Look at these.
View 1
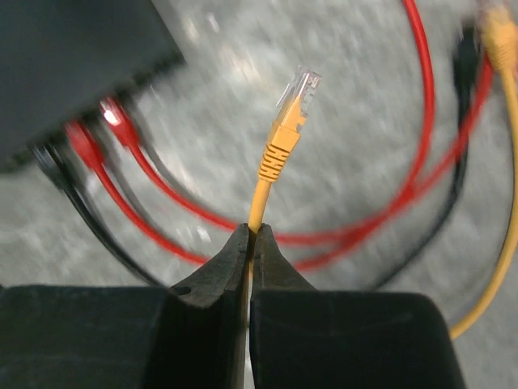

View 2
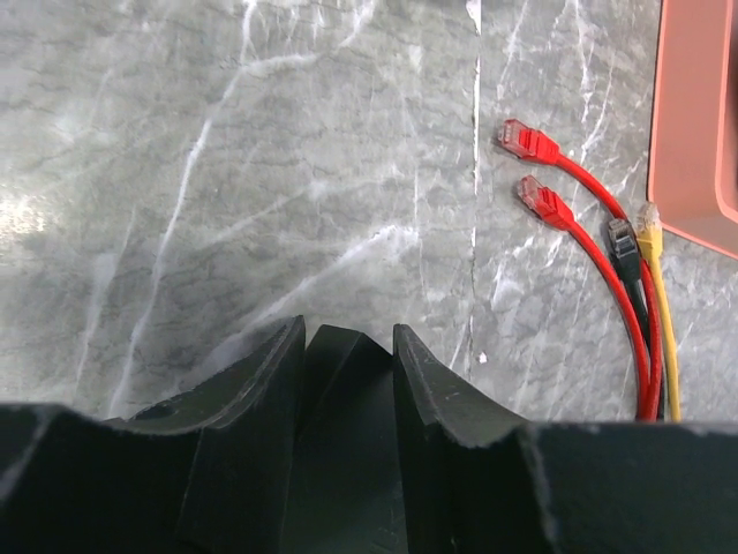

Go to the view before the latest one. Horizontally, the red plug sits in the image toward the left.
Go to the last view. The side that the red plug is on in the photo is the right.
